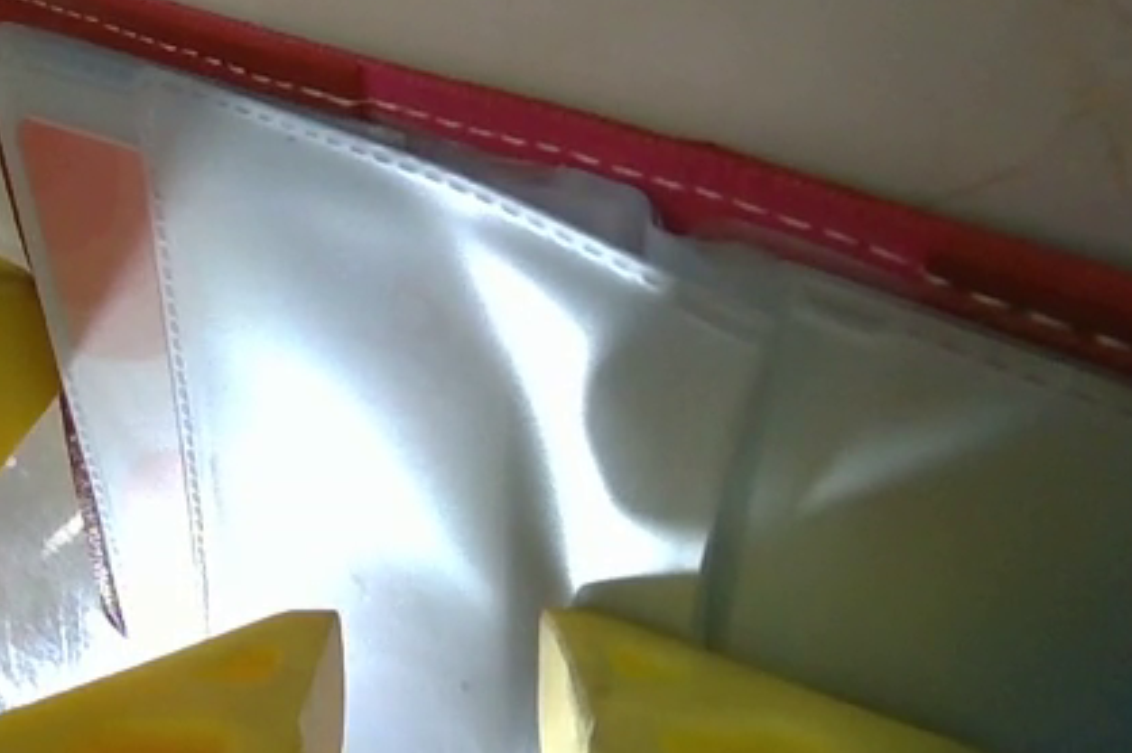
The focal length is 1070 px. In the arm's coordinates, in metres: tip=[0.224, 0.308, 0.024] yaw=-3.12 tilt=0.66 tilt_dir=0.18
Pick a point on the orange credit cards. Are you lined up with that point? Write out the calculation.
Orange credit cards: pixel (85, 215)
Where the gripper would land if it went straight down: (488, 616)
Gap right in the picture ≈ -0.050 m
Gap up in the picture ≈ 0.026 m
Picture right, in the arm's axes = (cos(yaw), sin(yaw)) = (cos(-3.12), sin(-3.12)) = (-1.000, -0.022)
Picture up, in the arm's axes = (-sin(yaw), cos(yaw)) = (0.022, -1.000)
Move = gap right · picture right + gap up · picture up = -0.050 · (-1.000, -0.022) + 0.026 · (0.022, -1.000) = (0.051, -0.025) m
Target = tip + move = (0.224, 0.308) + (0.051, -0.025) = (0.275, 0.283) m
Length of the move = √(0.051² + (-0.025)²) = 0.057 m
Lined up (within 0.02 m)? 0.057 ≥ 0.02, so no
